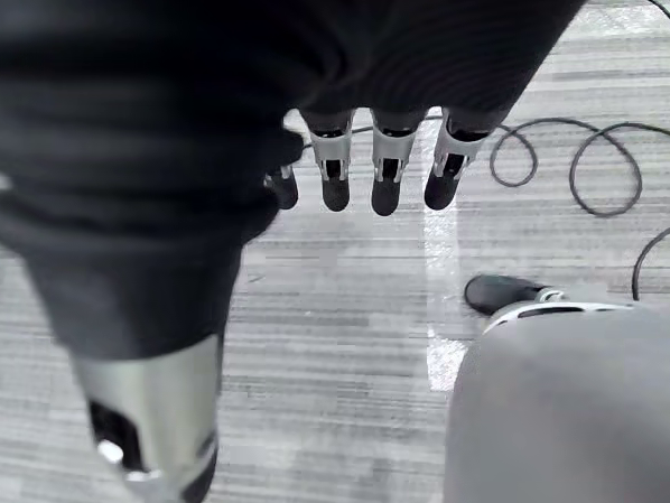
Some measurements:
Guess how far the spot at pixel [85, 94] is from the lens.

The depth is 4.2 centimeters.

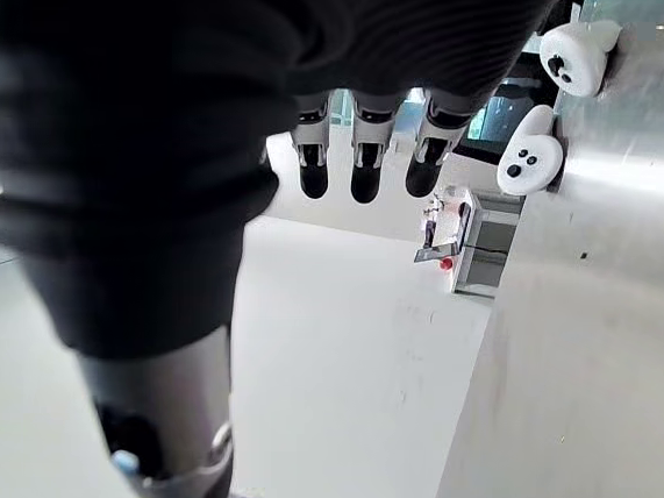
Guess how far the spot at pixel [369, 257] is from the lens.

The depth is 177.2 centimeters.

